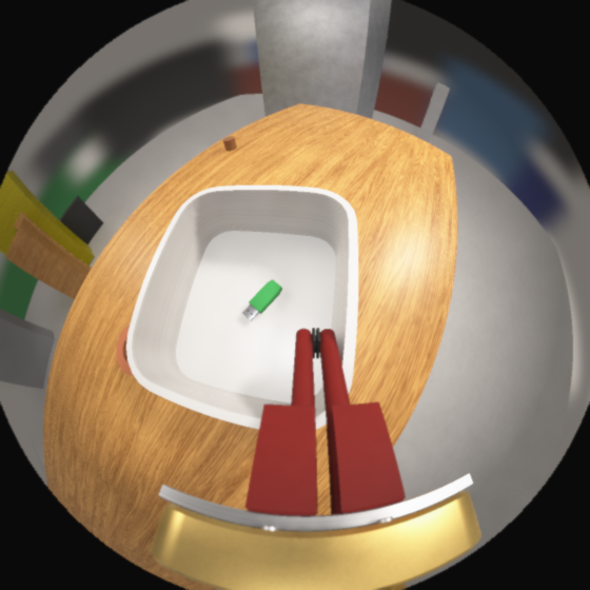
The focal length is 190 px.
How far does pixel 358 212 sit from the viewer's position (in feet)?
0.803

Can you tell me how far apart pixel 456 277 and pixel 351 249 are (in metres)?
1.459

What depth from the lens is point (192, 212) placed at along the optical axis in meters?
0.176

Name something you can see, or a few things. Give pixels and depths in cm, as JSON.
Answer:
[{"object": "USB stick", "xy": [262, 299], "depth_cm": 18.8}, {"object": "cylinder", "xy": [230, 143], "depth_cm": 30.7}, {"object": "bin", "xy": [219, 287], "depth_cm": 20.5}]

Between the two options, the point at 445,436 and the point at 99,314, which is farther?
the point at 445,436

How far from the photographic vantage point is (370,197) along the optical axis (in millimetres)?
257

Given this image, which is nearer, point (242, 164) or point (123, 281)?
point (123, 281)

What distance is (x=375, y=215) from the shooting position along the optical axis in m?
0.243

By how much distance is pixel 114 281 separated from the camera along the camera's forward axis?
8.58 inches

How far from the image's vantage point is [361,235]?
230 millimetres

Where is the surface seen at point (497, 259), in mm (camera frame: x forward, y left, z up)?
(1127, -1963, 342)

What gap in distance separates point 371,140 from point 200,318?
0.510 meters

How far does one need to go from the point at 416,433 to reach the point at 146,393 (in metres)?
1.213

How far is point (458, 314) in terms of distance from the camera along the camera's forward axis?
3.178 feet

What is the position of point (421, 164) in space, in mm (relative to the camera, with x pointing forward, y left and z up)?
(310, -292, 299)

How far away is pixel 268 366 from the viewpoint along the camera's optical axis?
175 millimetres

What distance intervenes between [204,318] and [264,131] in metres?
0.462

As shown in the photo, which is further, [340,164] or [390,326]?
[340,164]
